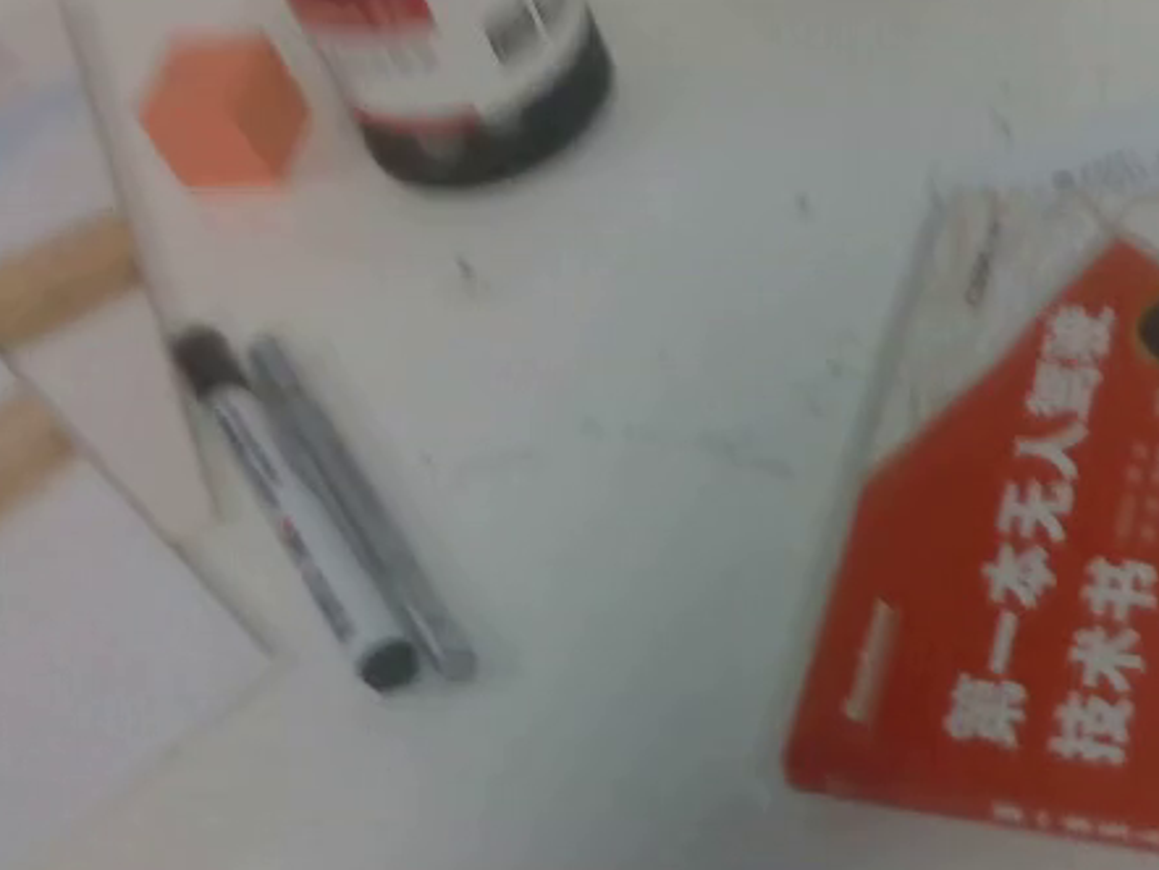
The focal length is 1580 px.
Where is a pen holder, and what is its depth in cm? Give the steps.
Location: (457, 72)
Opposite edges: (336, 85), (609, 85)
Size in the image = 609 − 336 = 273 px
Actual size ≈ 8.5 cm
Distance = focal length × actual size ÷ size in the image = 1580 × 8.5 ÷ 273 = 49.2 cm
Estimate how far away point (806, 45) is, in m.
0.52
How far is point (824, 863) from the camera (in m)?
0.36
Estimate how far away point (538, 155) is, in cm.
50.0
